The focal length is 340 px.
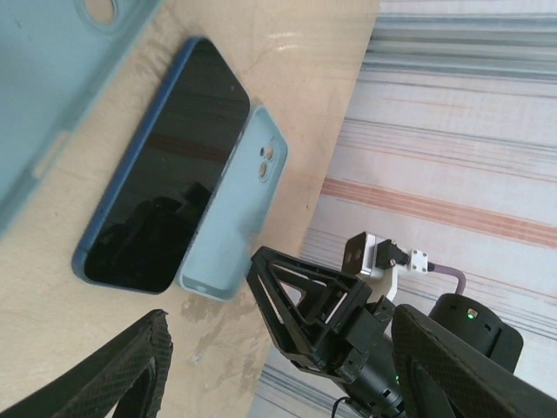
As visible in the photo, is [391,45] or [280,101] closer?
[280,101]

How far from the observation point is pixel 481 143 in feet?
1.563

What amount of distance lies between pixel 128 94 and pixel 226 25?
0.091 metres

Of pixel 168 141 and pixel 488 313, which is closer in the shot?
pixel 168 141

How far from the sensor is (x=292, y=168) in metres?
0.368

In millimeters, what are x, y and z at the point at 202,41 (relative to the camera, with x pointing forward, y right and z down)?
(189, -41, -93)

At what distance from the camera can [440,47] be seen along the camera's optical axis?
1.685 feet

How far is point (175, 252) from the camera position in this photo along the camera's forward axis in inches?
8.44

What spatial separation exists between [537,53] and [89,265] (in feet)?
1.955

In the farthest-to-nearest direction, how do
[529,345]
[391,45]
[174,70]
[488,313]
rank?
[391,45]
[529,345]
[488,313]
[174,70]

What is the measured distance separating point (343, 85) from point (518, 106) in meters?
0.253

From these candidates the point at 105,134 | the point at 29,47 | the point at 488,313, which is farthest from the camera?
the point at 488,313

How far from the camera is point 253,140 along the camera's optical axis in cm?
28.2

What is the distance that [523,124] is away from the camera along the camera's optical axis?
18.25 inches

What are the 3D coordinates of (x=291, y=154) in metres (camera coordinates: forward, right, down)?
(0.357, 0.018, -0.055)

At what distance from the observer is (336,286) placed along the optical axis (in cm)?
26.1

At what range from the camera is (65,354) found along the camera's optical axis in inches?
6.67

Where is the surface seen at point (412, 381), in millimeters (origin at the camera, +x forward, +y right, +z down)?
(80, 33, 42)

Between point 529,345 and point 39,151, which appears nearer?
point 39,151

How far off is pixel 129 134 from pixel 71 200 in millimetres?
43

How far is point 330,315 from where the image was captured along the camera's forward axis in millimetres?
244

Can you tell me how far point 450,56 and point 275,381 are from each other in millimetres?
553
